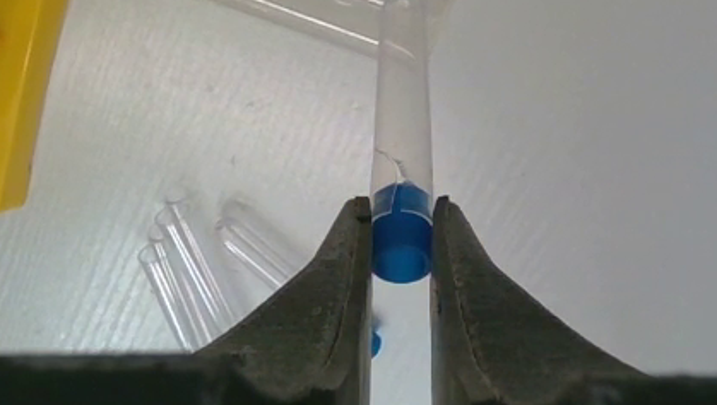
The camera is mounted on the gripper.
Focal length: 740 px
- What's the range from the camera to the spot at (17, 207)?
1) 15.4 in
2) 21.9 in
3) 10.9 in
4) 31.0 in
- 3)
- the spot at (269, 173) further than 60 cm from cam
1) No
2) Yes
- 1)
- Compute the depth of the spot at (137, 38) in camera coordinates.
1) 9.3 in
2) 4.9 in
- 1)
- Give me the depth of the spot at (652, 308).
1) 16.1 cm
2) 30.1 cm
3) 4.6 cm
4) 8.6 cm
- 2)
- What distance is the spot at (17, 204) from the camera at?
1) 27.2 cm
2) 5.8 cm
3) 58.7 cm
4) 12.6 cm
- 1)
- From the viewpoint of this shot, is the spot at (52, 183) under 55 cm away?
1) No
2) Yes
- 2)
